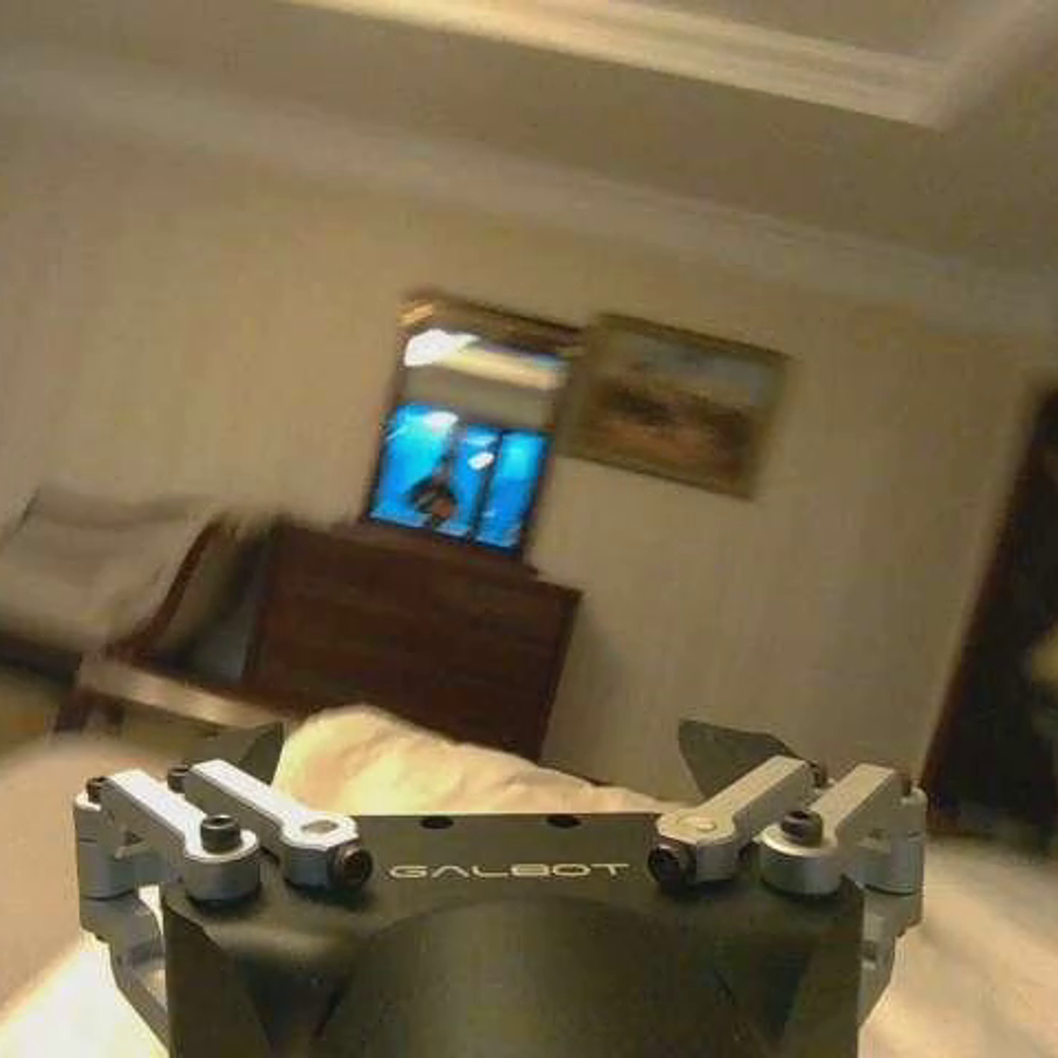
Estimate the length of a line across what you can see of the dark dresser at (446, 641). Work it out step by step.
Real size ≈ 109.5 cm
Opposite edges: (263, 603), (561, 665)
Size in the image = √((561 - 263)² + (665 - 603)²) = 304 px
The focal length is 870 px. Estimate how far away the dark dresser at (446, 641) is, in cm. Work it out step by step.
Depth = focal length × real size / size in the image = 870 × 109.5 / 304 = 313.4 cm
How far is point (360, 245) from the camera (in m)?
3.542
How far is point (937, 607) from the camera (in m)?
3.491
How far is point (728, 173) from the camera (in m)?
3.120
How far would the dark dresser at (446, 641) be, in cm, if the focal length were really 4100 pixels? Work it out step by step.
Depth = focal length × real size / size in the image = 4100 × 109.5 / 304 = 1476.8 cm
